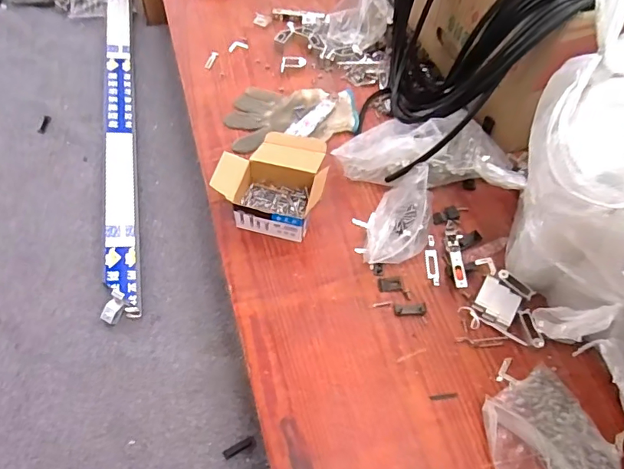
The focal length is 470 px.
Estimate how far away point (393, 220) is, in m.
0.640
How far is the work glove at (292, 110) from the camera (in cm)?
83.0
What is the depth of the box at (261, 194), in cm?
74.1
